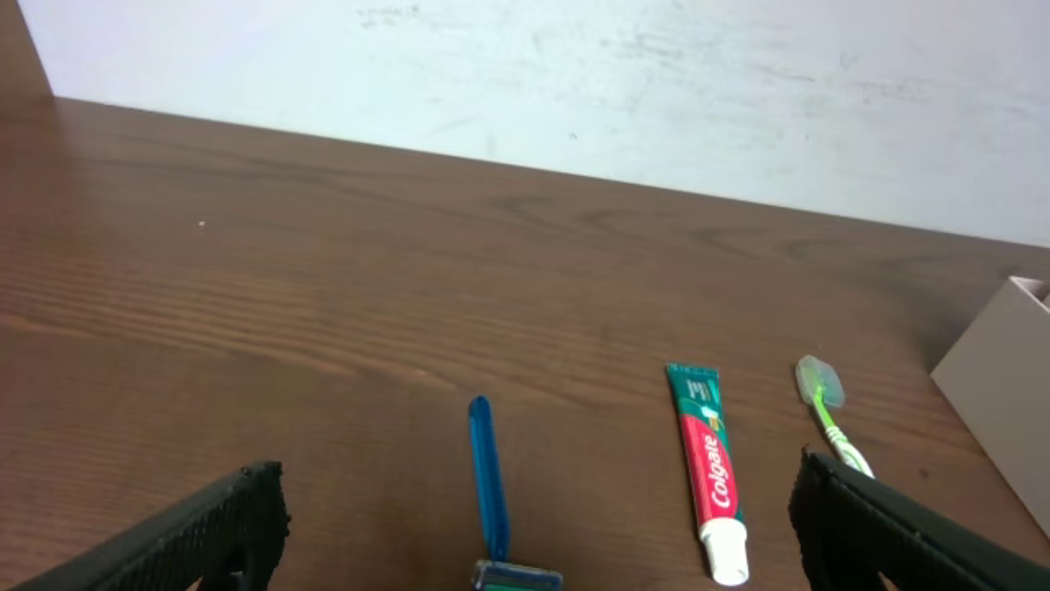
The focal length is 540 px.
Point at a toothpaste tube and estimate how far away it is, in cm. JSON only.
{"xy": [694, 380], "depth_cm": 34.0}
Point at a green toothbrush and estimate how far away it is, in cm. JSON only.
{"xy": [817, 380], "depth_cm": 35.3}
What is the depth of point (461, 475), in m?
0.28
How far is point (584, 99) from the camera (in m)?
0.55
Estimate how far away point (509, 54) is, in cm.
52.6
